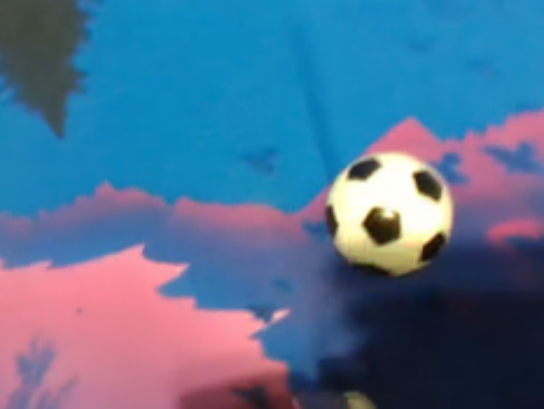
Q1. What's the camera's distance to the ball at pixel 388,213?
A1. about 28.8 cm

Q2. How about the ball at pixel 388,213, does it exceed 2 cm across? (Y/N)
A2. Y

